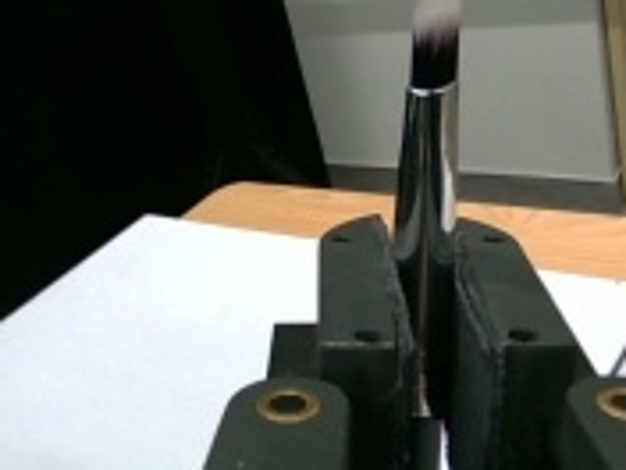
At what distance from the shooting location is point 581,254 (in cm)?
47.7

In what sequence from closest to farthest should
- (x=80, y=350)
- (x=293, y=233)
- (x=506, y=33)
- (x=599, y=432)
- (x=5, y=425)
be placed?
(x=599, y=432)
(x=5, y=425)
(x=80, y=350)
(x=293, y=233)
(x=506, y=33)

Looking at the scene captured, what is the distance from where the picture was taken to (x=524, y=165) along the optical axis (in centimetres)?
164.0

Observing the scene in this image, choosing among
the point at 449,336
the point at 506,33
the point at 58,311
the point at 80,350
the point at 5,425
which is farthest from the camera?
the point at 506,33

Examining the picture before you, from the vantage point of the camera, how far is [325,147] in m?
1.937

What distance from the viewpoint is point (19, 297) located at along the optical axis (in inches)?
58.35

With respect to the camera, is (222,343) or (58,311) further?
(58,311)

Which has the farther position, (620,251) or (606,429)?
(620,251)

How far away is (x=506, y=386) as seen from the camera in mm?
77

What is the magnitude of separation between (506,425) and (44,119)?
1514 mm

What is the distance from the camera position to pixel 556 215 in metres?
0.524

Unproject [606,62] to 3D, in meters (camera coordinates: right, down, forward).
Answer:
(0.550, -0.322, 1.421)

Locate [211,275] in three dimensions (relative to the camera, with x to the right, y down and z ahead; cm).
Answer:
(-7.1, 2.9, 55.1)

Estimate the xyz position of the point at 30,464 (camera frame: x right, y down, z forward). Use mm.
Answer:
(-154, 126, 426)

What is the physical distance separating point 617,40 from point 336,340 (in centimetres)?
147.0

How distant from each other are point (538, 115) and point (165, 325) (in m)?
1.224

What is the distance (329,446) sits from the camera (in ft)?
0.214

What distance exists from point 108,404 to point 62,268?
1159 millimetres

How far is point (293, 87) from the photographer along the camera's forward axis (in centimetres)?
158.0

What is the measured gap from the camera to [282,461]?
64 mm

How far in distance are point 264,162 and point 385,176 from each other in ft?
1.035

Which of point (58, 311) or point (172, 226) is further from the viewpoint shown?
point (172, 226)
